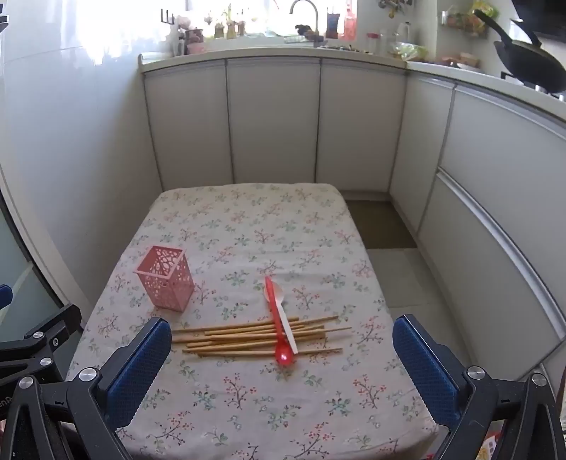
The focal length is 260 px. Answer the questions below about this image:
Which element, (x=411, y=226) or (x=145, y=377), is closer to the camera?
(x=145, y=377)

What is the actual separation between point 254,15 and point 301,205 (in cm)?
137.8

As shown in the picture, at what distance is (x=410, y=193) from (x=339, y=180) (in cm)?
36.4

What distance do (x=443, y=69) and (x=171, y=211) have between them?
1.010 meters

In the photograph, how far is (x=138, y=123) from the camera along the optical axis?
0.950m

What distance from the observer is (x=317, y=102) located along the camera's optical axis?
103.1cm

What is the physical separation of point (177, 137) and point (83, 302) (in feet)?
2.848

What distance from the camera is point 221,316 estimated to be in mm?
453

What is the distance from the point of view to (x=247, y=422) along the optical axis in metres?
0.306

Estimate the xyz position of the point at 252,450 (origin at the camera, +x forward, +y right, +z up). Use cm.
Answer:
(27.2, -4.3, -28.7)

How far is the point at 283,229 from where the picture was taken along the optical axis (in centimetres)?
66.2

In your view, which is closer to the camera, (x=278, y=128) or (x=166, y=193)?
(x=166, y=193)

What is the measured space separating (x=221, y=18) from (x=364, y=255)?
1618 millimetres

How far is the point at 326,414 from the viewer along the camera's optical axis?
0.315 metres

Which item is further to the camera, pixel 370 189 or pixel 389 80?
pixel 370 189

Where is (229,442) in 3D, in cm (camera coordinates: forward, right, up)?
(27.8, -7.6, -28.1)

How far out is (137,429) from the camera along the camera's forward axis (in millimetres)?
270

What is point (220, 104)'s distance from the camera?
1024mm

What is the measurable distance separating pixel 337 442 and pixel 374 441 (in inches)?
2.15

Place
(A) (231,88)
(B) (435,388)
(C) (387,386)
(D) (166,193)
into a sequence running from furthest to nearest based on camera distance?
(A) (231,88)
(D) (166,193)
(C) (387,386)
(B) (435,388)

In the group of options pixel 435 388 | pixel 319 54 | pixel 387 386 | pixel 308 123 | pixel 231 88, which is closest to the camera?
pixel 435 388

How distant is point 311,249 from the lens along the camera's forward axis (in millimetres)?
600

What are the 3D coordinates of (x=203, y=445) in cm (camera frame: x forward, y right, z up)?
(27.0, -11.2, -28.6)
